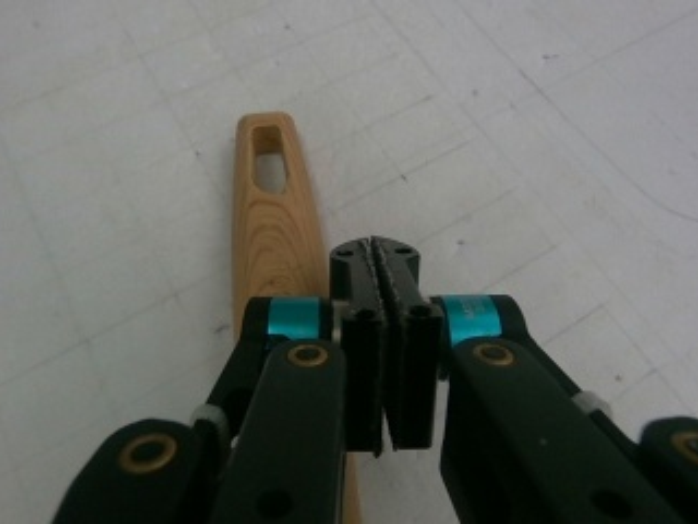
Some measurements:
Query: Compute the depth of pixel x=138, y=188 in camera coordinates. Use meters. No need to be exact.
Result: 0.13 meters
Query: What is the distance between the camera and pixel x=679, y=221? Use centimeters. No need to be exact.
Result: 14 centimeters
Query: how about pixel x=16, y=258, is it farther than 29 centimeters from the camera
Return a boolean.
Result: false
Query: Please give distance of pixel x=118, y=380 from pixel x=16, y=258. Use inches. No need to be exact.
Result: 2 inches
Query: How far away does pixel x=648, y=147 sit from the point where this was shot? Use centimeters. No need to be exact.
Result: 15 centimeters
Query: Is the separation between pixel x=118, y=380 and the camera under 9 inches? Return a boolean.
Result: true
